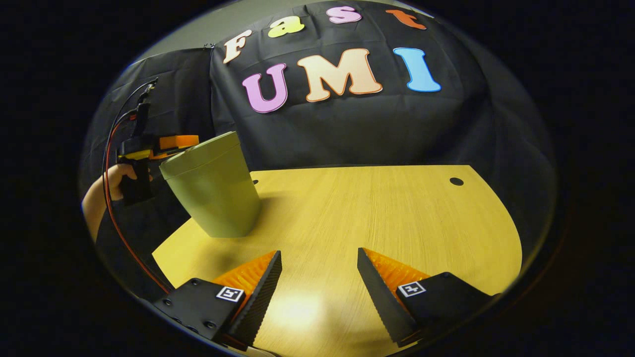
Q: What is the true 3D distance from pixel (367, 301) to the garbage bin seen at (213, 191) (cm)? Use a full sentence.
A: Pixel (367, 301) and the garbage bin seen at (213, 191) sit about 36.8 cm from each other.
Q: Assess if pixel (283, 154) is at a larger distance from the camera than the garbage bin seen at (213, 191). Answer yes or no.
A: Yes.
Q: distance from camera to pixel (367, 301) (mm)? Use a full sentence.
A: Along the camera's viewing axis, pixel (367, 301) is 186 mm out.
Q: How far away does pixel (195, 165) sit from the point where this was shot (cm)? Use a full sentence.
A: Pixel (195, 165) is at a depth of 25.8 cm.
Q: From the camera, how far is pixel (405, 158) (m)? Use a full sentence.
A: From the viewpoint of this photo, pixel (405, 158) is 0.605 m away.
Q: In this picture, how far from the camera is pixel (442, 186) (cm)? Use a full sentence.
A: The estimated depth of pixel (442, 186) from the camera is 37.5 cm.
